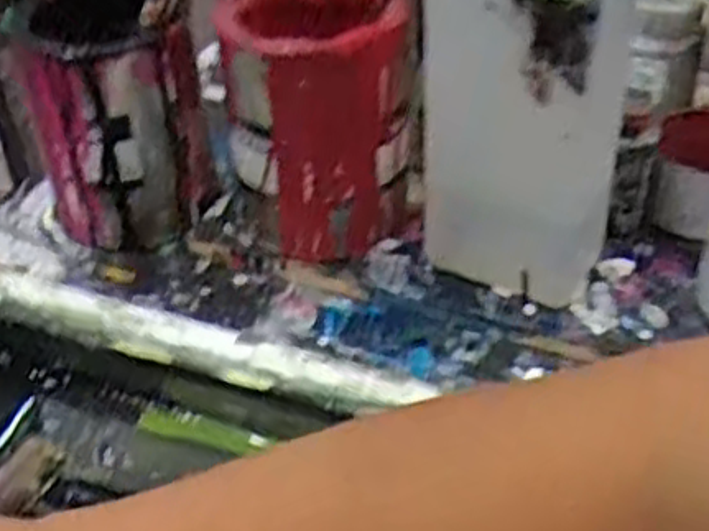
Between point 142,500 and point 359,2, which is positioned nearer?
point 142,500

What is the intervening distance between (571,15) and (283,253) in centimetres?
23.7

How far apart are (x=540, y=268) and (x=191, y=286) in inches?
8.50

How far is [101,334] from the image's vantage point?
54.7 centimetres

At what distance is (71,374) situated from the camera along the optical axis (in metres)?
0.57

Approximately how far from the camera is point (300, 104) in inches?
22.44

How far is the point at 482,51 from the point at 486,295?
0.517ft

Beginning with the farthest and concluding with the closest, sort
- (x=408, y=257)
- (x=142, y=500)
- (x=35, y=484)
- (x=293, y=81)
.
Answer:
(x=408, y=257), (x=293, y=81), (x=35, y=484), (x=142, y=500)

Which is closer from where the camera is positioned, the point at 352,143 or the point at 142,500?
the point at 142,500

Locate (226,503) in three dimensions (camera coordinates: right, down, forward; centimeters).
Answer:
(-4.2, 7.8, 33.4)

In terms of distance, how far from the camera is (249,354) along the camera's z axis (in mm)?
527

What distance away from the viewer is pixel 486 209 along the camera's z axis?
1.887 feet

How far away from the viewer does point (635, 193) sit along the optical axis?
1.985 ft

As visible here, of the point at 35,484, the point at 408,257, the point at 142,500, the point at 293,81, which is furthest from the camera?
the point at 408,257

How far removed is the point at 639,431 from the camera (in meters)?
0.29

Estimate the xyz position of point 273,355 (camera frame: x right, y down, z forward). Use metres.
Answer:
(-0.041, 0.046, 0.521)

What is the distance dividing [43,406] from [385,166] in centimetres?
23.8

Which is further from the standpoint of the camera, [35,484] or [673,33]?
[673,33]

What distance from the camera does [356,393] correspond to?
19.51 inches

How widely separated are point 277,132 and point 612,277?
8.78 inches

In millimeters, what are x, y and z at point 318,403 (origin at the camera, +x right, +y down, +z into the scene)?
(-18, 68, 501)

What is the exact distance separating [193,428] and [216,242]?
160mm

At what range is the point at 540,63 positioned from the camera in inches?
19.92
